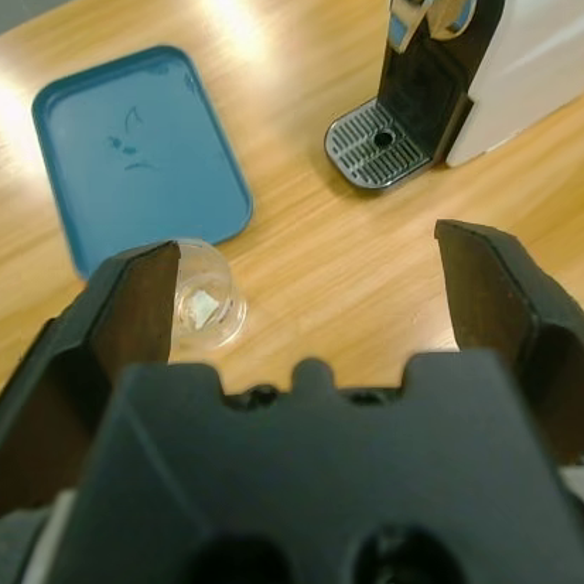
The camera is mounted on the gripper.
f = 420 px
toward the blue tray at x=143, y=170, the camera-relative depth direction for the white coffee machine at x=514, y=0: farther
For it to be horizontally centred in the picture, the white coffee machine at x=514, y=0 would have to travel to the left.
The translation of the white coffee machine at x=514, y=0 that puts it where the drip tray at x=366, y=144 is, in camera coordinates, is 2 inches left, 1 inch down and 6 inches forward.
In the frame, the blue tray at x=143, y=170 relative to the white coffee machine at x=514, y=0 is on the left.
Sliding the white coffee machine at x=514, y=0 over to the blue tray at x=143, y=170 would move it in the image in this vertical direction: down.
